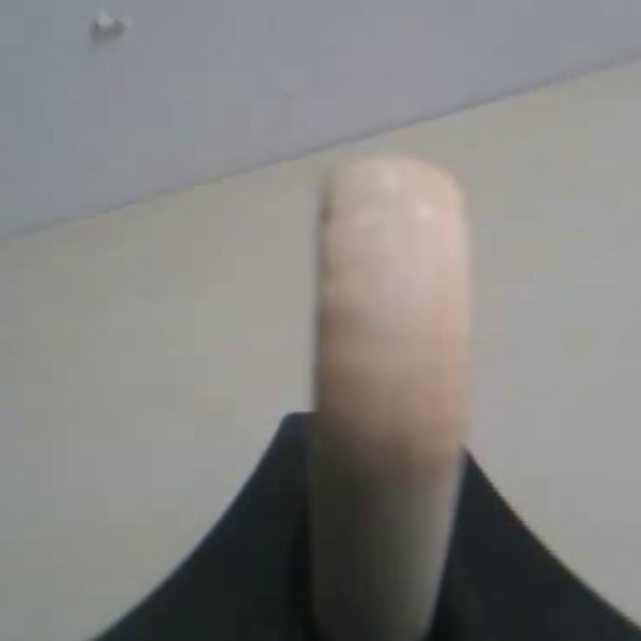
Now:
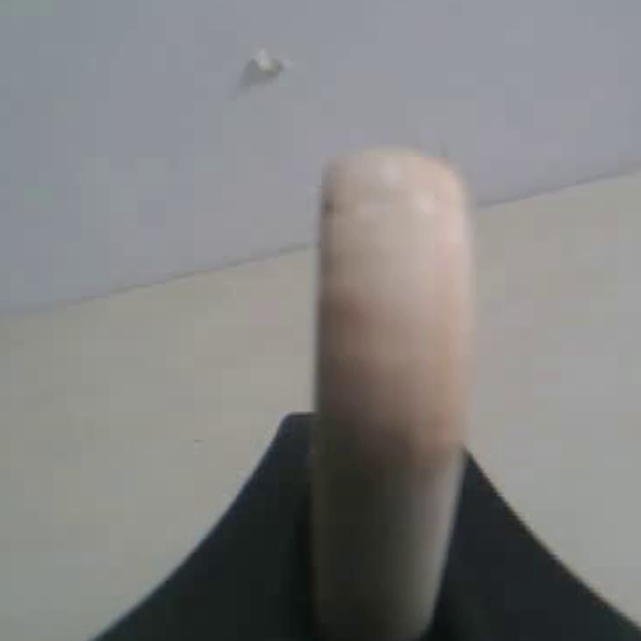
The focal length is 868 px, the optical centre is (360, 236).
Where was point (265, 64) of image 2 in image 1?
[106, 23]
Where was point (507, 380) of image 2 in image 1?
[295, 322]
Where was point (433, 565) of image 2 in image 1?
on the gripper
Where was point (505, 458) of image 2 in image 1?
[269, 395]
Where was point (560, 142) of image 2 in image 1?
[394, 84]
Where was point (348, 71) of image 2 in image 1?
[182, 26]
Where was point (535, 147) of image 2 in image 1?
[372, 90]
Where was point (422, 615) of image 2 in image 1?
on the gripper
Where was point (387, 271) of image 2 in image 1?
moved
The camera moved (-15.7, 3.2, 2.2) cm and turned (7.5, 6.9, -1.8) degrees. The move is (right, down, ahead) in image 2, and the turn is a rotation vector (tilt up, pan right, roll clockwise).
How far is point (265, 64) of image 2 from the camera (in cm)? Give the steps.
Match in image 1: (106, 23)
Lens distortion: small
Without the rotation = (106, 23) rotated by (-7.5, -6.9, 1.8) degrees = (1, 124)
Disparity in x = 1 - 265 = -264 px
Pixels from centre = 1 - 360 = -359 px
Depth = (focal length * move right - pixels from centre * move ahead) / disparity = (868 * (-15.7) - (-359) * 2.2) / (-264) = (-13627.6 - (-789.8)) / (-264) = -12837.8 / (-264) = 48.6 cm
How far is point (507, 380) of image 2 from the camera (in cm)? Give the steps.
Match in image 1: (295, 322)
Lens distortion: small
Without the rotation = (295, 322) rotated by (-7.5, -6.9, 1.8) degrees = (181, 438)
Disparity in x = 181 - 507 = -326 px
Pixels from centre = 181 - 360 = -179 px
Depth = (focal length * move right - pixels from centre * move ahead) / disparity = (868 * (-15.7) - (-179) * 2.2) / (-326) = (-13627.6 - (-393.8)) / (-326) = -13233.8 / (-326) = 40.6 cm
